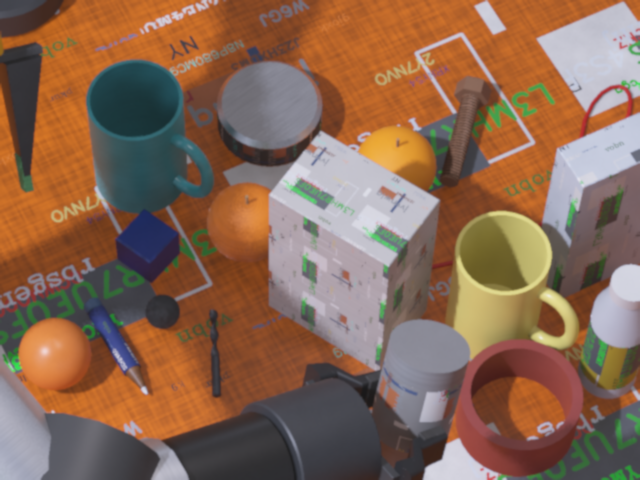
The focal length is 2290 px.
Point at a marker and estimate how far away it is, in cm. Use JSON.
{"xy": [115, 341], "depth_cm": 175.5}
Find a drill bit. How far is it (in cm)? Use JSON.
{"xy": [215, 356], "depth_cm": 175.8}
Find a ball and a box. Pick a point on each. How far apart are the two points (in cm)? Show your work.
Ball: at (162, 311), depth ≈ 175.6 cm
Box: at (349, 248), depth ≈ 163.1 cm
Gap across the image ≈ 15.0 cm
Depth gap = 175.6 - 163.1 = 12.5 cm
Total distance = √(gap across the image² + depth gap²) = √(15.0² + 12.5²) = 19.5 cm
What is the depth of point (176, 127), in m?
1.753
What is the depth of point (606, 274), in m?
1.799
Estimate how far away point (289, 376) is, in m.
1.759
